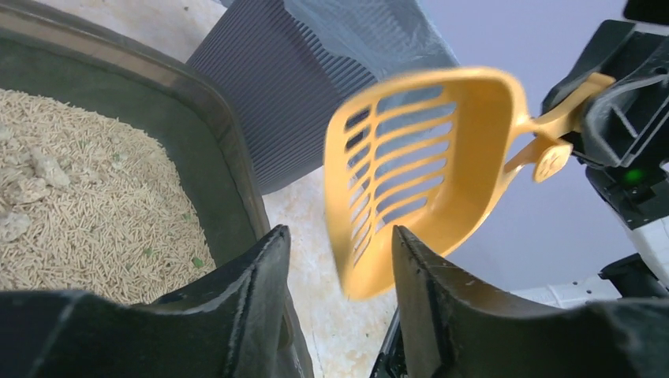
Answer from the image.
[request] From where the camera sits, does the surface at (x=455, y=42) lie nearer than the surface at (x=625, y=225)?
[reply] No
[request] How far off is the surface at (x=196, y=155) from whoever took this picture? I need it in inches.
[reply] Approximately 14.5 in
[request] does the surface at (x=589, y=105) exceed 4 in in distance from the camera
[reply] Yes
[request] From where this photo was taken, how far away is the surface at (x=633, y=42)? I need it in inches.
[reply] Approximately 10.0 in
[request] How much distance separates the camera from the surface at (x=31, y=67)? I need it in inches.
[reply] Approximately 9.7 in
